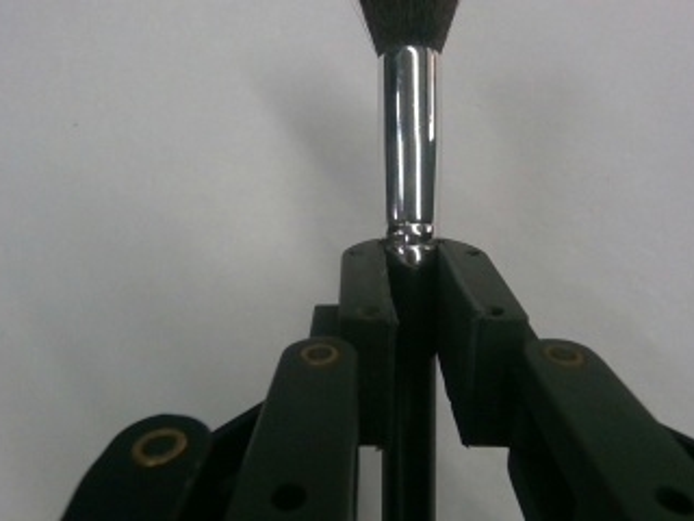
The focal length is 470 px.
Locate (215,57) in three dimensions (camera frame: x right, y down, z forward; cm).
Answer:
(-5.1, -7.8, 18.4)

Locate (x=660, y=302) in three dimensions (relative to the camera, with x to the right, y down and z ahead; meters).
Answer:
(0.099, 0.013, 0.145)

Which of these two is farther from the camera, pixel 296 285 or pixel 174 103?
pixel 174 103

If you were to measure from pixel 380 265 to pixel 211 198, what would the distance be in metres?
0.099

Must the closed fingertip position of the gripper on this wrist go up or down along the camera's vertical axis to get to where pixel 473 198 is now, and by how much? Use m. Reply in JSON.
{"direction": "up", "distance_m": 0.028}

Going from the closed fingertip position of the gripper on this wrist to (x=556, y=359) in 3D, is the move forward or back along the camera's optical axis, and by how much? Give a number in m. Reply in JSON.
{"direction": "back", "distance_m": 0.043}

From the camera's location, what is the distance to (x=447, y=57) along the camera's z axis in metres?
0.175

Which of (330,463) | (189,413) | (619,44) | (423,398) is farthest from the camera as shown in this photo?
(619,44)

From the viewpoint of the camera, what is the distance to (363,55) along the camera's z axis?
0.585 feet

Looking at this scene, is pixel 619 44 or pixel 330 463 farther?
pixel 619 44

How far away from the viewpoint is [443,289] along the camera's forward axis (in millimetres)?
87

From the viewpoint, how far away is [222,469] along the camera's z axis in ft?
0.200

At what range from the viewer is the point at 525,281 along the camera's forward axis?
150mm

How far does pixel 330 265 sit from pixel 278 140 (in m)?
0.051

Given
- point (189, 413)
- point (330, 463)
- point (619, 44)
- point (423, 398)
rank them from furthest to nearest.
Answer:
point (619, 44)
point (189, 413)
point (423, 398)
point (330, 463)

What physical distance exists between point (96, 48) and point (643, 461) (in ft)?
0.717

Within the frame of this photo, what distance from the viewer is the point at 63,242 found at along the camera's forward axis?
0.552 feet

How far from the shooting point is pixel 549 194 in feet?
0.516

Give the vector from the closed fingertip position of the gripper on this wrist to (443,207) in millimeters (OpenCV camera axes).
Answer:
(20, -24, 47)

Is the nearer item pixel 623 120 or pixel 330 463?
pixel 330 463

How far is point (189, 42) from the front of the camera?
0.186 metres

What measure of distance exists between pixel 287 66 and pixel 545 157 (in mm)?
101

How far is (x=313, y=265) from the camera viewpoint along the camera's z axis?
15.8 centimetres

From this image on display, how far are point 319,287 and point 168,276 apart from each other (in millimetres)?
52

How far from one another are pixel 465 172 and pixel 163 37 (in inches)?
5.10

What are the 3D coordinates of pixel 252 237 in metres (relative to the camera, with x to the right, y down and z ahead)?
(-0.032, -0.008, 0.163)

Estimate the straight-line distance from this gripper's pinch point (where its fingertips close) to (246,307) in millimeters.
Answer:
65
